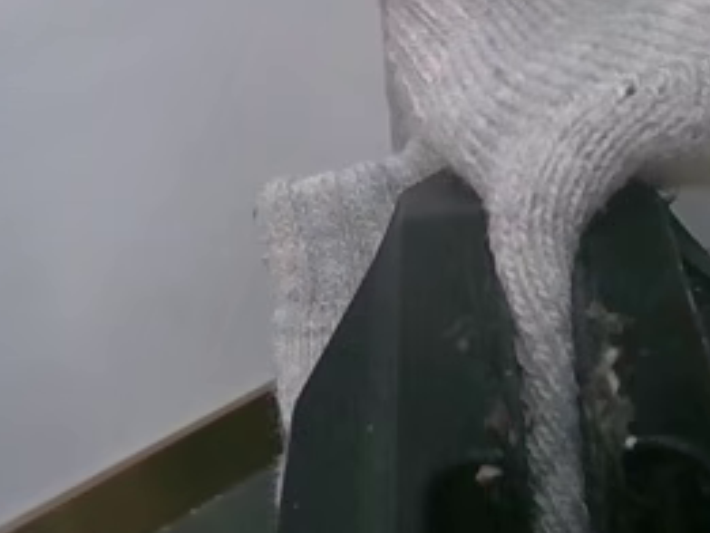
**camera to pixel [548, 338] distance pls
Use mm. Answer in JSON.**
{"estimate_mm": 73}

**need distance pixel [463, 23] to pixel [368, 349]
Use mm. Answer in JSON.**
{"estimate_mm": 33}

**What's the as-the-crow-flies distance from pixel [548, 338] to pixel [289, 346]? Use mm. Answer in JSON.**
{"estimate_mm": 31}

**how far pixel [675, 115] from pixel [553, 265]
Use mm. Answer in JSON.**
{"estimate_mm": 15}

**How much distance separates the camera from pixel [520, 205]? Use mm. Answer in JSON.**
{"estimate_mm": 77}

**Depth reading at pixel [463, 23]? Use mm. Answer in JSON.**
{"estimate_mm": 90}

